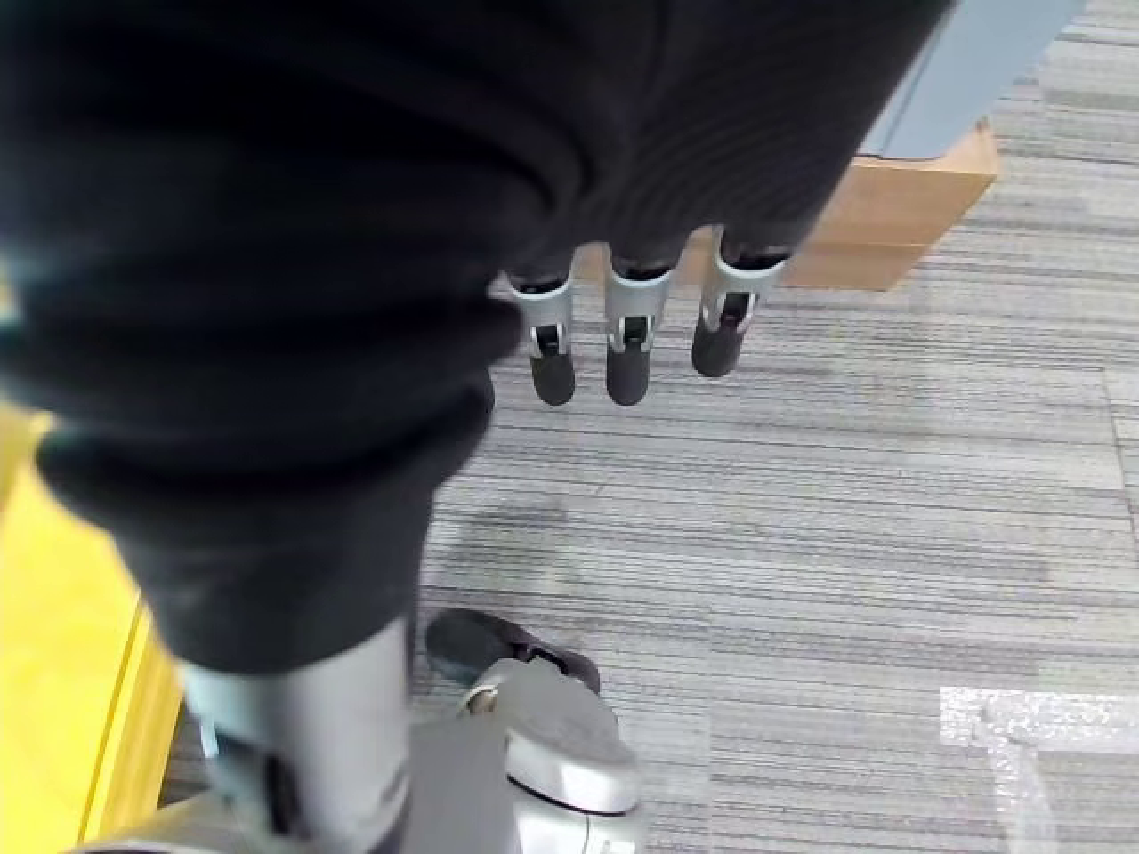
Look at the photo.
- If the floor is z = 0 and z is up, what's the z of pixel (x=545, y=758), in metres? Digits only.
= 0.35
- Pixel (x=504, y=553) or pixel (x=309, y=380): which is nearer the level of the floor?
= pixel (x=504, y=553)
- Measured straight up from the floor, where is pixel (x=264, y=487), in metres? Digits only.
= 0.60
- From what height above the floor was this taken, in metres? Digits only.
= 0.66
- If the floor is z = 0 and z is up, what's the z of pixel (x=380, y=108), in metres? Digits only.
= 0.62
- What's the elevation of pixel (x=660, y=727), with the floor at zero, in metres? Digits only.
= 0.00
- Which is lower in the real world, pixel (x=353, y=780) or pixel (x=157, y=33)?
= pixel (x=353, y=780)
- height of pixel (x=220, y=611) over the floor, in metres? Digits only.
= 0.59
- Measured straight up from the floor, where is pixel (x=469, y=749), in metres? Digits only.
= 0.40
